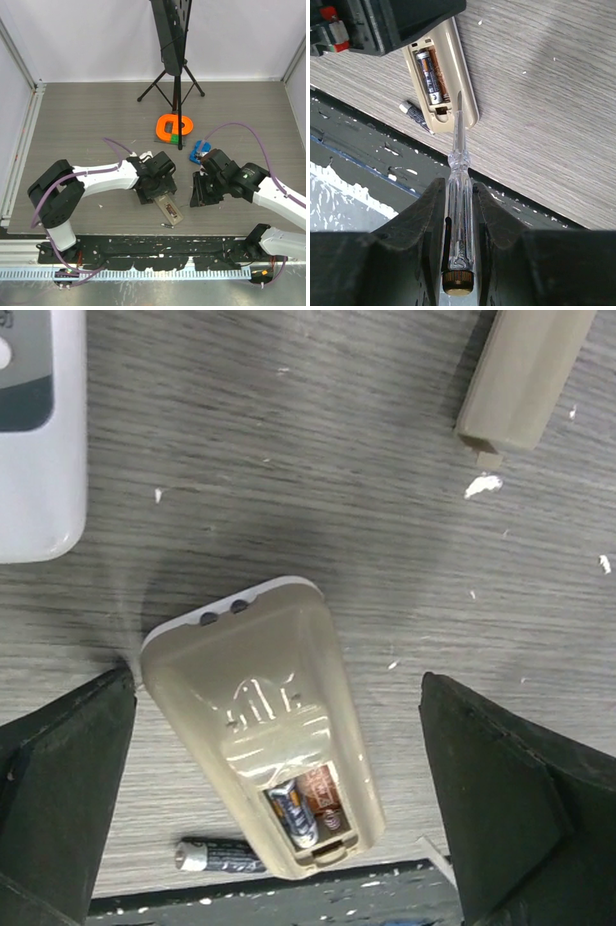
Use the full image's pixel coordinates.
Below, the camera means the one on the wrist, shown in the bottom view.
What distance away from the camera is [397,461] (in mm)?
134

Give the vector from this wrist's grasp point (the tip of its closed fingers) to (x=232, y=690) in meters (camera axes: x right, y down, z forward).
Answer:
(-0.009, -0.001, -0.015)

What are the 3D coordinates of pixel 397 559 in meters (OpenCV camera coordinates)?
(0.024, -0.016, 0.153)

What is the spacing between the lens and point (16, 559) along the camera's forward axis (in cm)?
10.2

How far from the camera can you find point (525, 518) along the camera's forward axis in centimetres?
15.9

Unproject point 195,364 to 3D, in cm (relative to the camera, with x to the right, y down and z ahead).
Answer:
(-2.2, -4.9, 10.6)

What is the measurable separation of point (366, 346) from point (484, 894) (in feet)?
0.359

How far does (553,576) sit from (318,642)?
3.49 inches

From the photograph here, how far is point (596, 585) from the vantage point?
18.8cm

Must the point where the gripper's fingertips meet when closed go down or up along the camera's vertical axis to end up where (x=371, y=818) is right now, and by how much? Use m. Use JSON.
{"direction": "down", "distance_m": 0.048}

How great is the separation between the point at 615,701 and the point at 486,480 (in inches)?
5.80

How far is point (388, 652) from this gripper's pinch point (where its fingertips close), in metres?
0.044

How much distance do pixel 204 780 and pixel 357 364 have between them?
13.7 centimetres

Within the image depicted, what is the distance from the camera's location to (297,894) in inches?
10.43

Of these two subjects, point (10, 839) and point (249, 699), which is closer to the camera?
point (10, 839)

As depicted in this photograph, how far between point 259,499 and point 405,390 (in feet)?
0.131

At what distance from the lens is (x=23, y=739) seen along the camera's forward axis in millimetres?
92

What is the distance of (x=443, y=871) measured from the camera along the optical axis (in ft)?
0.972

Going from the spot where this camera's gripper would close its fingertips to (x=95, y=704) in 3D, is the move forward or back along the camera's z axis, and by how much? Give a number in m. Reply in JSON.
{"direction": "back", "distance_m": 0.031}

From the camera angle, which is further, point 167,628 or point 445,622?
point 445,622

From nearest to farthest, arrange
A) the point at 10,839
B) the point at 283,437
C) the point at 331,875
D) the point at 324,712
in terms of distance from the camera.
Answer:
the point at 10,839
the point at 283,437
the point at 324,712
the point at 331,875

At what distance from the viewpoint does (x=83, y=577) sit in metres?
0.126

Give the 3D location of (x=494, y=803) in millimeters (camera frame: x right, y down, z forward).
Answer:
(32, 32, 97)

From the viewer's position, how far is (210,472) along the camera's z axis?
4.73 inches

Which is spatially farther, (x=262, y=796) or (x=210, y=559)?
(x=262, y=796)

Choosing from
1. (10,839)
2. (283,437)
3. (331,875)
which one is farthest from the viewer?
(331,875)

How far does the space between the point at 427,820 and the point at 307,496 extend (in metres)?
0.184
